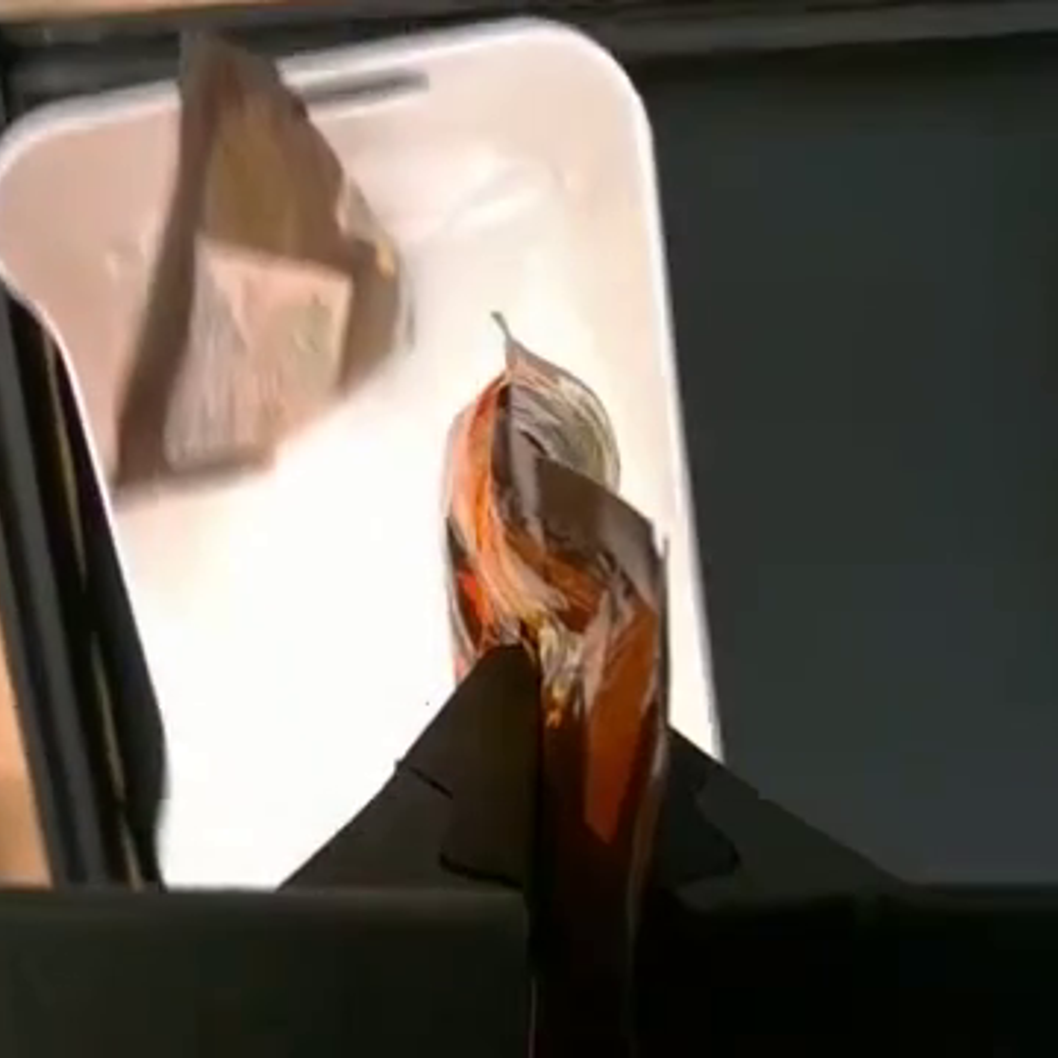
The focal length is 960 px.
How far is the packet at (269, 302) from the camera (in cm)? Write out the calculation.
Physical size ≈ 7.5 cm
Opposite edges: (240, 466), (305, 104)
Size in pixels = √((305 - 240)² + (466 - 104)²) = 368 px
Distance from the camera = focal length · physical size / size in pixels = 960 · 7.5 / 368 = 19.6 cm
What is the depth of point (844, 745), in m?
0.31
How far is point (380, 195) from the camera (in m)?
0.24
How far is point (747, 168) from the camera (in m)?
0.26
